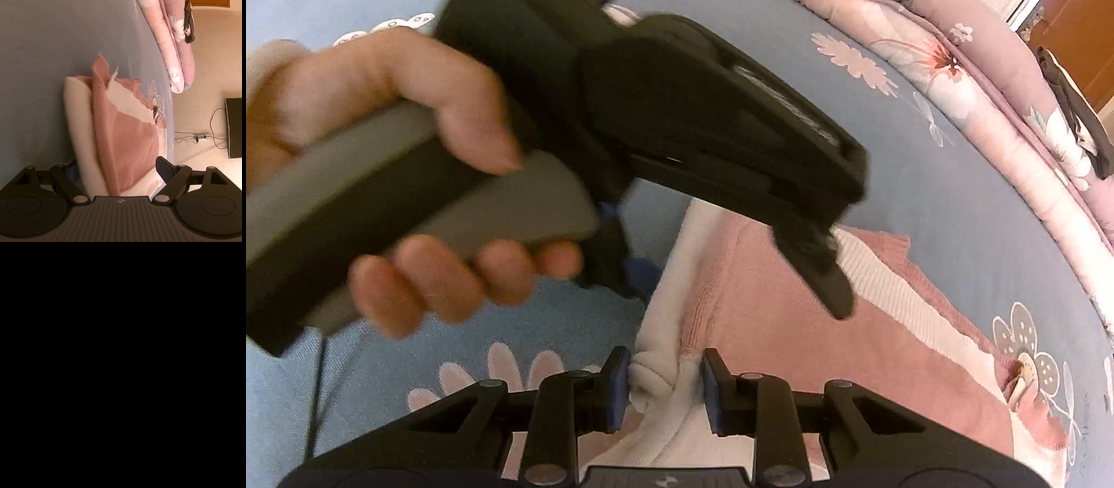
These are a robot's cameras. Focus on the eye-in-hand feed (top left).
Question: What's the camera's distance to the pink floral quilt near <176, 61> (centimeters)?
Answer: 76.9 cm.

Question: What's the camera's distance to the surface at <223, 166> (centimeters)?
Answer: 127.5 cm.

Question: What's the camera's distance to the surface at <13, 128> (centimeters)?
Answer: 7.3 cm.

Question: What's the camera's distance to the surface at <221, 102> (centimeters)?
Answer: 135.9 cm.

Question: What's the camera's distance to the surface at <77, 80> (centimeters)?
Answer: 11.5 cm.

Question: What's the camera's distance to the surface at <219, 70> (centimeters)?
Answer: 137.8 cm.

